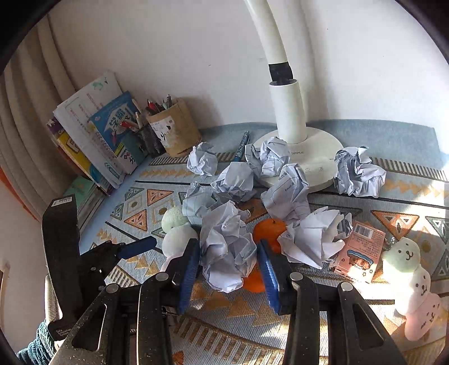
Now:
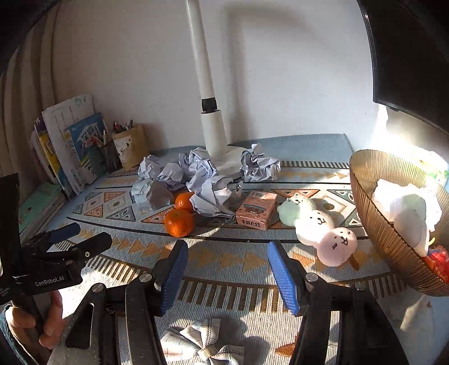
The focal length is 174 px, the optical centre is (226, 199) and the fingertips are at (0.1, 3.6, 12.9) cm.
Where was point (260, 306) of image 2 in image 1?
out of view
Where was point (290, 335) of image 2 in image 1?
out of view
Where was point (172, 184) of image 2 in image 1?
[239, 195]
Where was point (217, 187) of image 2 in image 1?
[328, 236]
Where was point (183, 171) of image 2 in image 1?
[253, 173]
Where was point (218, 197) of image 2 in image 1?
[326, 249]
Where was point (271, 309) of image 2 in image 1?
out of view
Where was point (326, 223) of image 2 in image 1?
[426, 291]
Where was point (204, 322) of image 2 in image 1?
out of view
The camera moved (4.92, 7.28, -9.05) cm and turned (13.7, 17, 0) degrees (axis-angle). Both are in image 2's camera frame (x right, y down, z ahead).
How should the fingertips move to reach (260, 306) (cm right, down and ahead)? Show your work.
Match in image 1: out of view, so can't triangulate
Estimated depth ~ 13.9 cm
Right of the camera ~ 3.2 cm
Down from the camera ~ 10.1 cm
Offset = (right, down, depth) - fingertips = (3.2, 10.1, 13.9) - (0.1, 3.6, 12.9) = (3.1, 6.5, 1.0) cm
Would closing now pinch that exact spot? no
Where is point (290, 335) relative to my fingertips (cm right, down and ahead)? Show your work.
Match in image 1: out of view, so can't triangulate
Estimated depth ~ 11.0 cm
Right of the camera ~ 5.6 cm
Down from the camera ~ 12.0 cm
Offset = (right, down, depth) - fingertips = (5.6, 12.0, 11.0) - (0.1, 3.6, 12.9) = (5.5, 8.4, -1.9) cm
Would closing now pinch that exact spot? no
